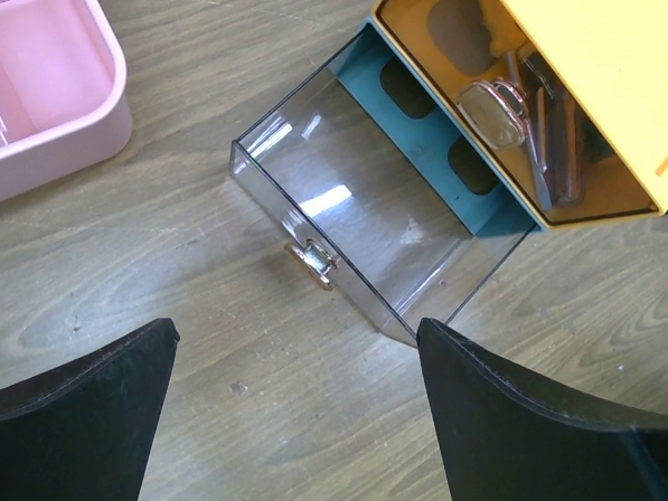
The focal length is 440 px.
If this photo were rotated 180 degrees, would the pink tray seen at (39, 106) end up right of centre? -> yes
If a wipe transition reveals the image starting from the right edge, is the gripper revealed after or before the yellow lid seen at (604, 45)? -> after
